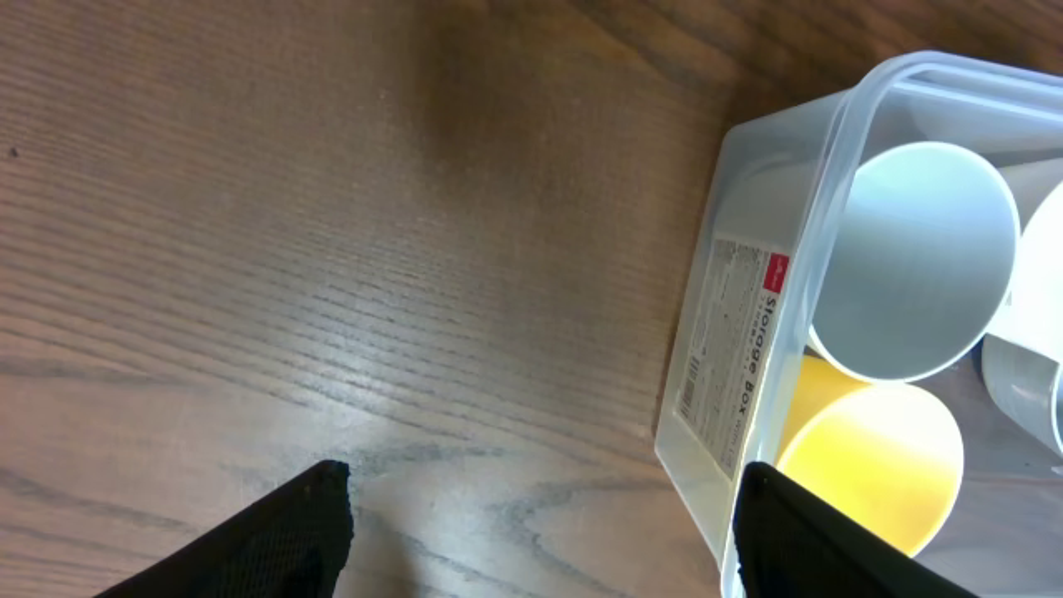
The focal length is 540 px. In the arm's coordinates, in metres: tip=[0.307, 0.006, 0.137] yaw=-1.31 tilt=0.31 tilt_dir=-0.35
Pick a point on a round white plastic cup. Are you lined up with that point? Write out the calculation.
Round white plastic cup: pixel (920, 266)
Where the gripper would land: (474, 307)
Offset right in the picture ≈ 0.163 m
Offset up in the picture ≈ 0.025 m
Picture right, in the arm's axes = (cos(yaw), sin(yaw)) = (cos(-1.31), sin(-1.31)) = (0.258, -0.966)
Picture up, in the arm's axes = (-sin(yaw), cos(yaw)) = (0.966, 0.258)
Move = offset right × picture right + offset up × picture up = 0.163 × (0.258, -0.966) + 0.025 × (0.966, 0.258) = (0.066, -0.151) m
Target = tip + move = (0.307, 0.006) + (0.066, -0.151) = (0.373, -0.145) m
Distance to move = √(0.066² + (-0.151)²) = 0.165 m
Lined up (within 0.02 m)? 0.165 ≥ 0.02, so no
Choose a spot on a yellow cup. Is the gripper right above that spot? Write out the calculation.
Yellow cup: pixel (872, 442)
Where the gripper would land: (474, 307)
Offset right in the picture ≈ 0.139 m
Offset up in the picture ≈ -0.038 m
Picture right, in the arm's axes = (cos(yaw), sin(yaw)) = (cos(-1.31), sin(-1.31)) = (0.258, -0.966)
Picture up, in the arm's axes = (-sin(yaw), cos(yaw)) = (0.966, 0.258)
Move = offset right × picture right + offset up × picture up = 0.139 × (0.258, -0.966) + (-0.038) × (0.966, 0.258) = (-0.001, -0.144) m
Target = tip + move = (0.307, 0.006) + (-0.001, -0.144) = (0.306, -0.138) m
Distance to move = √((-0.001)² + (-0.144)²) = 0.144 m
Lined up (within 0.02 m)? 0.144 ≥ 0.02, so no
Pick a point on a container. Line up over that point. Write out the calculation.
Container: pixel (932, 97)
Where the gripper would land: (474, 307)
Offset right in the picture ≈ 0.124 m
Offset up in the picture ≈ 0.079 m
Picture right, in the arm's axes = (cos(yaw), sin(yaw)) = (cos(-1.31), sin(-1.31)) = (0.258, -0.966)
Picture up, in the arm's axes = (-sin(yaw), cos(yaw)) = (0.966, 0.258)
Move = offset right × picture right + offset up × picture up = 0.124 × (0.258, -0.966) + 0.079 × (0.966, 0.258) = (0.108, -0.099) m
Target = tip + move = (0.307, 0.006) + (0.108, -0.099) = (0.415, -0.093) m
Distance to move = √(0.108² + (-0.099)²) = 0.147 m
Lined up before moving (within 0.02 m)? 0.147 ≥ 0.02, so no
